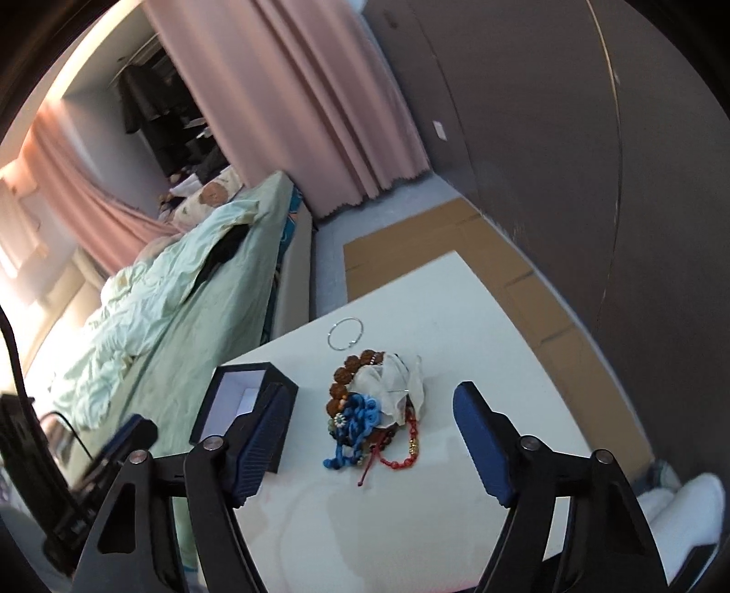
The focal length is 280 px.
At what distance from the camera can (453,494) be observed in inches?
7.28

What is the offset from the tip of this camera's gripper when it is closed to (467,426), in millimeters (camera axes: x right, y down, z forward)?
(35, 5, -36)

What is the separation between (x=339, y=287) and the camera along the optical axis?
120.9 centimetres

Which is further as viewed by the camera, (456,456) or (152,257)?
(152,257)

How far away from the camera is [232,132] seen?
4.007ft

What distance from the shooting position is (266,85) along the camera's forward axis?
106.5 cm

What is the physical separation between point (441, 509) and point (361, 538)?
7.4cm

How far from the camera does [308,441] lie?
0.28 metres

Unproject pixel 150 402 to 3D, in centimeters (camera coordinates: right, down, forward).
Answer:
(-48.6, 19.7, 46.3)

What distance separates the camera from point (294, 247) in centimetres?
111.0

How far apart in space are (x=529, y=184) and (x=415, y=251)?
585 mm

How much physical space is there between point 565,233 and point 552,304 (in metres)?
0.23

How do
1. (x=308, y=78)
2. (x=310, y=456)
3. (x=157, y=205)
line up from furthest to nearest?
(x=157, y=205) > (x=308, y=78) > (x=310, y=456)

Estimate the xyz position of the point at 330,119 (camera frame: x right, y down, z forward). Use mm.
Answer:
(-206, -1030, 1220)

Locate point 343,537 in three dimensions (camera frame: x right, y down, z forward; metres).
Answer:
(-0.022, 0.197, 0.190)

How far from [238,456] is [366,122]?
1.64 meters

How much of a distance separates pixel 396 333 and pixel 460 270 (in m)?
0.11

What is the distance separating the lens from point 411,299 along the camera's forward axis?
1.138 ft

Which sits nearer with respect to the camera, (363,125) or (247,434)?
(247,434)

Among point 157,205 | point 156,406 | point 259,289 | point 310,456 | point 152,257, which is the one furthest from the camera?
point 157,205

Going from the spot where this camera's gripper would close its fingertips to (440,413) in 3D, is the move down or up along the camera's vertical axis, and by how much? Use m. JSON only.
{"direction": "down", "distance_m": 0.054}

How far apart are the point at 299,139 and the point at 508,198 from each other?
1161 mm

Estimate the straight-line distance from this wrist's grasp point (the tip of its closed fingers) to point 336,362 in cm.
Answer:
21.0

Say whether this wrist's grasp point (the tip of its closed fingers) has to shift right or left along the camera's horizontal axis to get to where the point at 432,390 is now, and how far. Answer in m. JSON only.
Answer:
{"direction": "right", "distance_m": 0.060}

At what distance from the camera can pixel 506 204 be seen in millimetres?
845

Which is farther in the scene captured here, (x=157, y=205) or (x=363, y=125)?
(x=157, y=205)

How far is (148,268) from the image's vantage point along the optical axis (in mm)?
1131
